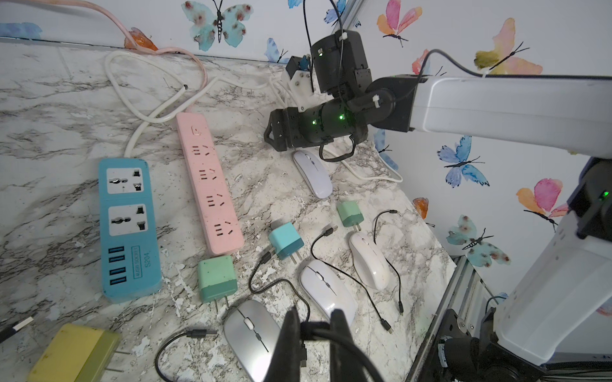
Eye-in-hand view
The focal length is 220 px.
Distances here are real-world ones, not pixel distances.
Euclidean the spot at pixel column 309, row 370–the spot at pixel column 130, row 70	503 mm.
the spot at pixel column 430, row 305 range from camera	471 mm.
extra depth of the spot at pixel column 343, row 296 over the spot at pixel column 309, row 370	291 mm.
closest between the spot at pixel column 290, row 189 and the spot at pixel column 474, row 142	The spot at pixel column 290, row 189.
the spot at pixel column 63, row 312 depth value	215 mm.
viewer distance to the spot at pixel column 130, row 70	383 mm.
